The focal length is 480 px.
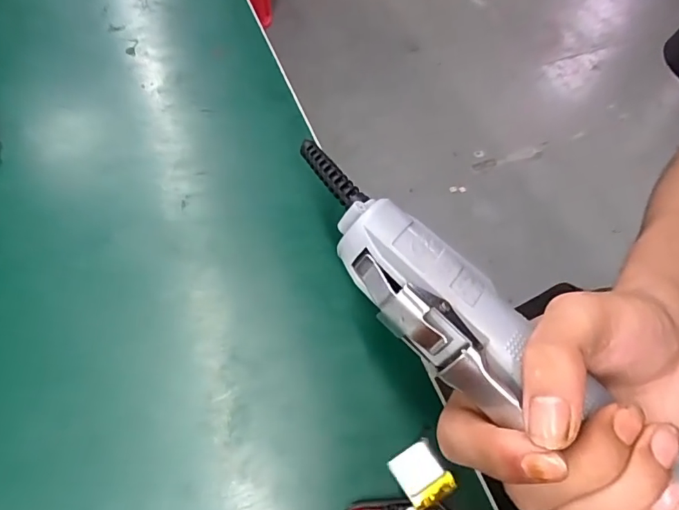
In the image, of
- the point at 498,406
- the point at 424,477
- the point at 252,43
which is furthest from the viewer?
the point at 252,43

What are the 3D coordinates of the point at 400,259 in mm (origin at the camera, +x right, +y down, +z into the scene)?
(23, 1, 182)

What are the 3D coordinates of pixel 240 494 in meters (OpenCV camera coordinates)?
(-0.040, 0.096, 0.205)

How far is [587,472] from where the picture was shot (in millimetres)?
163

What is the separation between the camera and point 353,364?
0.24 meters

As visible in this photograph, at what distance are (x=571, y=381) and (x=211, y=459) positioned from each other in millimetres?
146

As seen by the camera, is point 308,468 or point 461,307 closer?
point 461,307

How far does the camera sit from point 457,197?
125.8 cm

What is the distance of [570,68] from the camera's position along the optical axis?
1610 mm

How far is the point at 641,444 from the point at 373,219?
120 millimetres

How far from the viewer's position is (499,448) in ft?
0.54

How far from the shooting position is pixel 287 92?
0.34 metres

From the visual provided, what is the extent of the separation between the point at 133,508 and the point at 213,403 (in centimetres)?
4.7

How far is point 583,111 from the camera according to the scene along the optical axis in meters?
1.65

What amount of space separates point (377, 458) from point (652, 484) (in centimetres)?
10.2

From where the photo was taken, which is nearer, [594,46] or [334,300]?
[334,300]

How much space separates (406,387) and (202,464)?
9.4 cm

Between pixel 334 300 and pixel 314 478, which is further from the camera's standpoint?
pixel 334 300

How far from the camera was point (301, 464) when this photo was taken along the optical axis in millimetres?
212

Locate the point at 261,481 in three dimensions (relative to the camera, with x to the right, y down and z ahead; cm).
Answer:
(-3.1, 9.2, 20.8)

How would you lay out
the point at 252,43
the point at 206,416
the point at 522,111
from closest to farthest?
the point at 206,416
the point at 252,43
the point at 522,111

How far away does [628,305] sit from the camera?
0.19m
